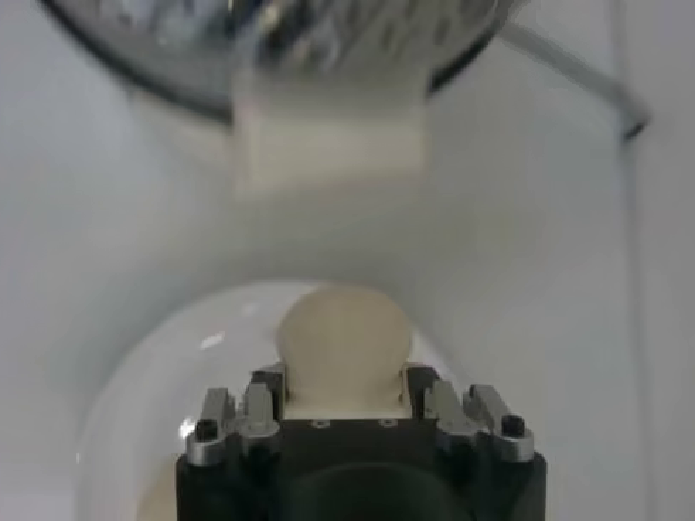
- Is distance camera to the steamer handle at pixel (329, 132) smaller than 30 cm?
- yes
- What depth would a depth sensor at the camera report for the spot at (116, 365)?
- approximately 35.8 cm
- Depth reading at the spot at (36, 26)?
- approximately 36.2 cm
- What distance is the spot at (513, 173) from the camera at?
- approximately 42.9 cm
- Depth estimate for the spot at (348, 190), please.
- approximately 40.0 cm
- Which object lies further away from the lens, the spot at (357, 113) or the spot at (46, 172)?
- the spot at (46, 172)
